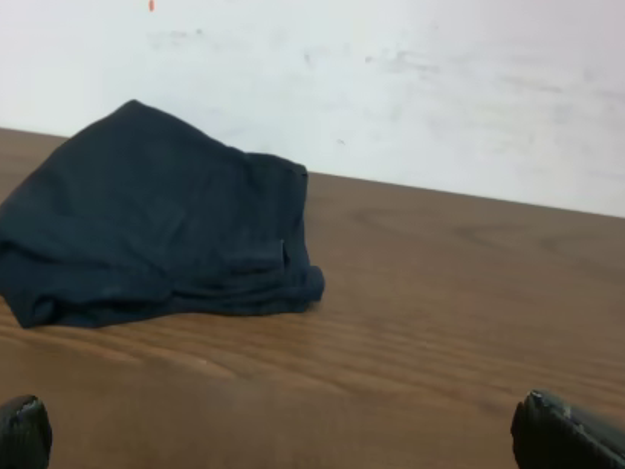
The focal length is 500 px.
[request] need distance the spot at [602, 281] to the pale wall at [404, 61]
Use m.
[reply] 0.305 meters
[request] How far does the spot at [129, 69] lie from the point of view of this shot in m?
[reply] 0.566 meters
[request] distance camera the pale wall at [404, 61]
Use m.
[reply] 0.557 meters
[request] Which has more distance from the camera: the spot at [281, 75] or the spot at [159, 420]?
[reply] The spot at [281, 75]
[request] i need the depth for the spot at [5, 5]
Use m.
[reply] 0.537 meters
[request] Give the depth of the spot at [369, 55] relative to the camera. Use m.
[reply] 0.554 meters
